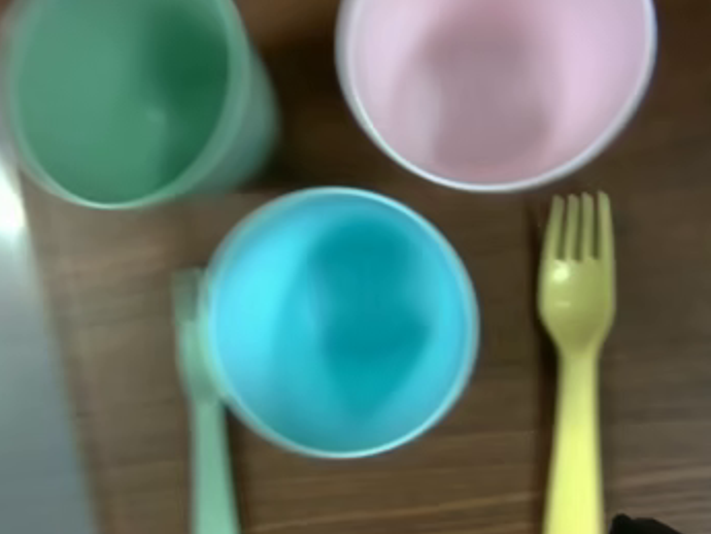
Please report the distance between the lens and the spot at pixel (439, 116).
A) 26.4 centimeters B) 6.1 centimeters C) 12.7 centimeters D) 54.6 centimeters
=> A
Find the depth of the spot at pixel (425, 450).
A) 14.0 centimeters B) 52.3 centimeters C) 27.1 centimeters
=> C
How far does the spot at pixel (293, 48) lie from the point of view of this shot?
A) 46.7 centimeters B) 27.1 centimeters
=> B
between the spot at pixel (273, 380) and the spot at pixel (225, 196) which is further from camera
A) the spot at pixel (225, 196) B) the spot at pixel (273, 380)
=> A
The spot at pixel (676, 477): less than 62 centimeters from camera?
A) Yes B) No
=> A
